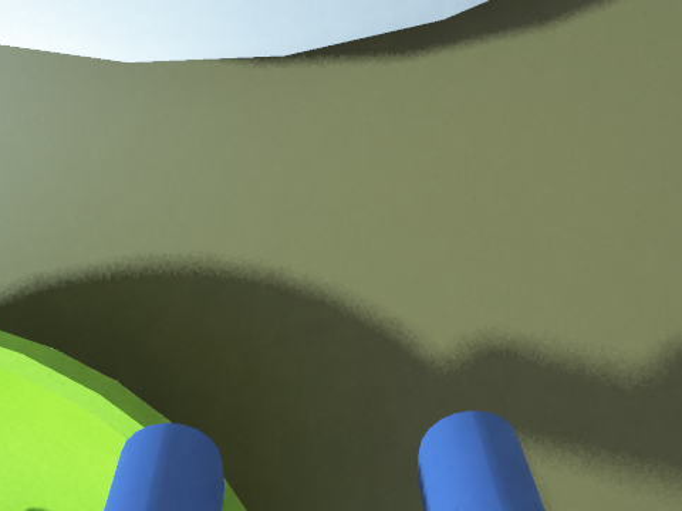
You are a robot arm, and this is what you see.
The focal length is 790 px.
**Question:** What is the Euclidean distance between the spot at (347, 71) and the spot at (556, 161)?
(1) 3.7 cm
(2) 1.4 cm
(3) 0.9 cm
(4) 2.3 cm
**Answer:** 1

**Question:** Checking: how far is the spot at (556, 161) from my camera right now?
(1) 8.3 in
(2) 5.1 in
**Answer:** 2

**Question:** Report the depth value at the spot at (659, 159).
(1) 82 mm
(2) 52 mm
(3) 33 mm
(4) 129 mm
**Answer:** 4

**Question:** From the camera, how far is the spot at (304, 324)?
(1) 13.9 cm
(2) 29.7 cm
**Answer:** 1

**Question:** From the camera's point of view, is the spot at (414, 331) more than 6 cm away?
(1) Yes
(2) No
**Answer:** 1

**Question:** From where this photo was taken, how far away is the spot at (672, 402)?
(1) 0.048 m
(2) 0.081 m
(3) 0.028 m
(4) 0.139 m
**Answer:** 4

